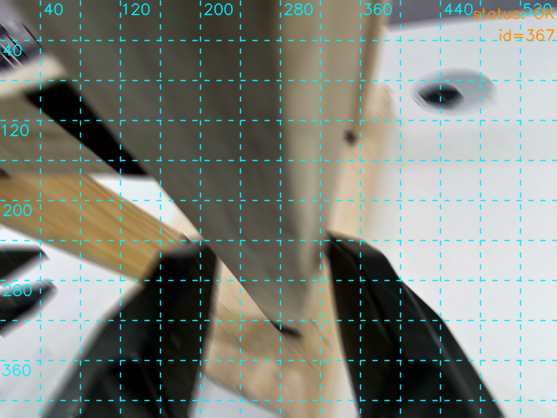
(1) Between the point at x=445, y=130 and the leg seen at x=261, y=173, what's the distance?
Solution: 22.7 cm.
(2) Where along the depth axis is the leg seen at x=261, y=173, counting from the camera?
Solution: 4.3 cm.
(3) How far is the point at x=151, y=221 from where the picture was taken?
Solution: 15.6 cm.
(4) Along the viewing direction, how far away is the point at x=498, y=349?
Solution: 12.3 cm.
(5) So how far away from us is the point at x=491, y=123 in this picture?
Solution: 20.0 cm.
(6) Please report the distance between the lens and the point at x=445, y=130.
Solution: 21.0 cm.
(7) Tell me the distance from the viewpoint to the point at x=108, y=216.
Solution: 13.8 cm.
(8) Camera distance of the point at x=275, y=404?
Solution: 11.8 cm.
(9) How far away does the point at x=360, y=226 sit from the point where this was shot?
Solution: 17.3 cm.
